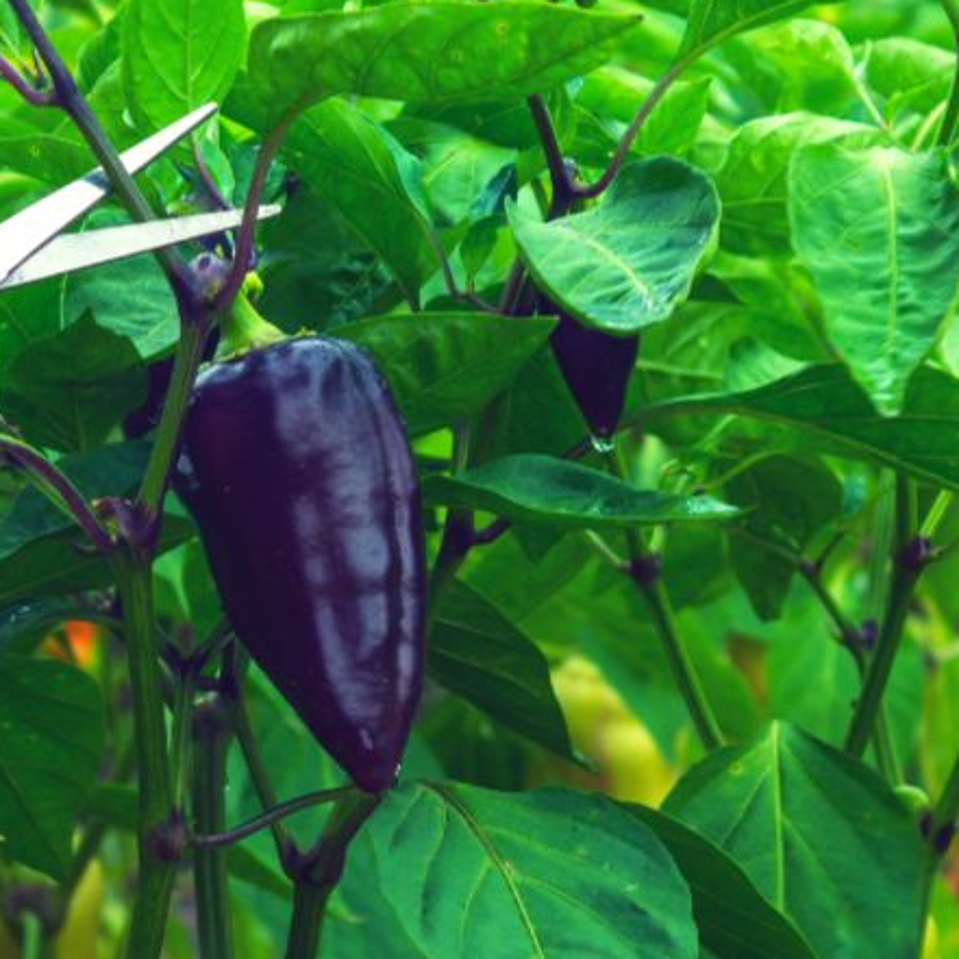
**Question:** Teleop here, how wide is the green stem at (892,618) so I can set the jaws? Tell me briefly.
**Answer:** It's about 0.6 cm across.

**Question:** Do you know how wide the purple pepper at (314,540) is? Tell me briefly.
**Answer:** Around 4.4 cm across.

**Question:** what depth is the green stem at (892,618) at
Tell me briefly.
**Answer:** Roughly 84.3 cm from the viewpoint.

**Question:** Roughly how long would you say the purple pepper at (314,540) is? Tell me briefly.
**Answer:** 9.3 cm or so.

